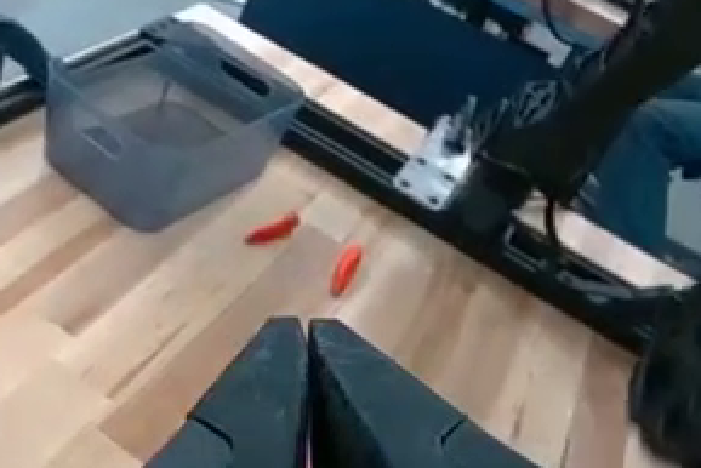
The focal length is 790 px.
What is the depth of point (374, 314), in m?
0.615
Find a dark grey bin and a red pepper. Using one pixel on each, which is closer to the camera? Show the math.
Dark grey bin: pixel (168, 120), depth: about 73.8 cm
Red pepper: pixel (270, 231), depth: about 64.6 cm
Depths: 64.6 < 73.8
Closer: red pepper
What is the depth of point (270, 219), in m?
0.665
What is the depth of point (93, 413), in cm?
46.5
